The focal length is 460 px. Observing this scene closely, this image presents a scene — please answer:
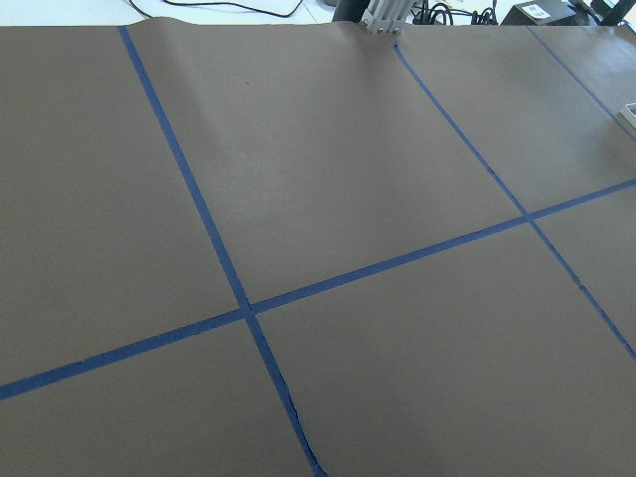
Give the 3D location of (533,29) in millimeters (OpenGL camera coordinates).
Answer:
(443, 437, -950)

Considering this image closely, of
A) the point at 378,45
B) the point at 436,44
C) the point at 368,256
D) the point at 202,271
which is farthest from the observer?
the point at 436,44

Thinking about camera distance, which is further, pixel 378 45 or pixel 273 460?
pixel 378 45

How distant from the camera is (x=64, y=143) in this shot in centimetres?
44.0

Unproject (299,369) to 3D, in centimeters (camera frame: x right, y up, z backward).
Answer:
(-1.6, -10.8, -39.1)

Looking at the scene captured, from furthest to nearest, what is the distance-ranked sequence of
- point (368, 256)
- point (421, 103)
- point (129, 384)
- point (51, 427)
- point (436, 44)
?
point (436, 44) → point (421, 103) → point (368, 256) → point (129, 384) → point (51, 427)

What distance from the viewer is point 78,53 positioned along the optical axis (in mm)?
509

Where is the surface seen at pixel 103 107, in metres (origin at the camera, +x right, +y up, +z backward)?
(-0.223, 0.139, -0.480)

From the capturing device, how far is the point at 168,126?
0.493 meters

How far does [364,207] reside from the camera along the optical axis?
0.519m

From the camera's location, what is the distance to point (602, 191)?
0.693 meters

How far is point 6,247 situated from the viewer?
369 mm

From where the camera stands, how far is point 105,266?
1.269 feet

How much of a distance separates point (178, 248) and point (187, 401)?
136 millimetres

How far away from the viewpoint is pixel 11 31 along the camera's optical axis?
1.626 feet

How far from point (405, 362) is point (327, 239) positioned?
0.469 ft

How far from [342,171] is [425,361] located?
23.3 centimetres

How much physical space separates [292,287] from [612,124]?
28.57 inches

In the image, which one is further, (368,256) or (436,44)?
(436,44)

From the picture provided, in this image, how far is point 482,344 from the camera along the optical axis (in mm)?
466

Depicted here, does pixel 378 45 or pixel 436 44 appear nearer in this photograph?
pixel 378 45

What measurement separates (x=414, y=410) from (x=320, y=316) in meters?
0.116

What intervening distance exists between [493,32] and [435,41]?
0.174 meters
